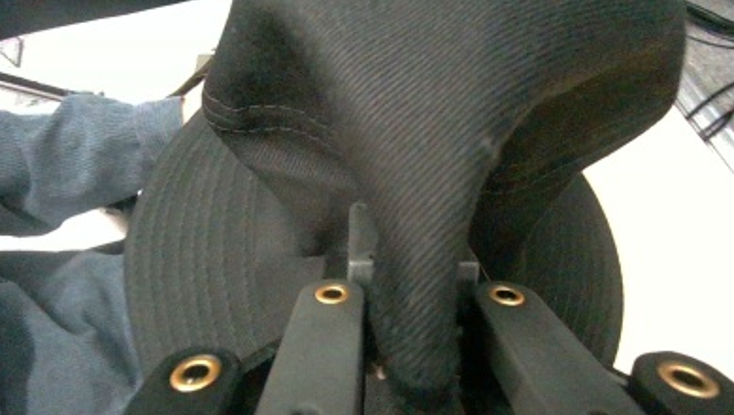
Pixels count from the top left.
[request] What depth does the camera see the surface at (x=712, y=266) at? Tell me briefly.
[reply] It's about 38.8 centimetres away.
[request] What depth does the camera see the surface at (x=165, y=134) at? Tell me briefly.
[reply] It's about 40.2 centimetres away.
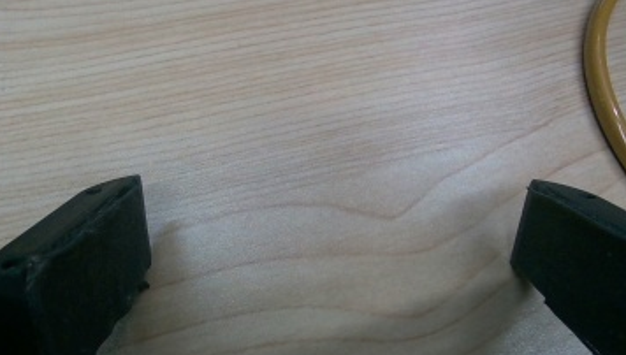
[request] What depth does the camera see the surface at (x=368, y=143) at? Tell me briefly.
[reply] It's about 14.8 centimetres away.
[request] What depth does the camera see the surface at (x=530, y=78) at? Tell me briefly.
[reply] It's about 16.6 centimetres away.
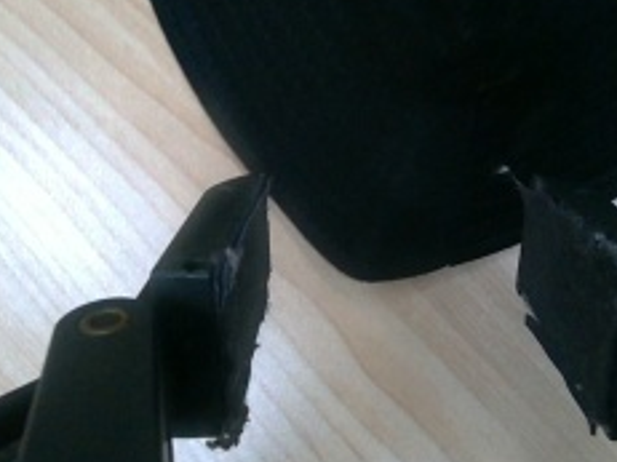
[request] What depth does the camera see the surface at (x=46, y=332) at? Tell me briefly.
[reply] It's about 19.0 centimetres away.
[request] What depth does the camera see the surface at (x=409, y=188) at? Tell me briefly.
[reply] It's about 17.4 centimetres away.
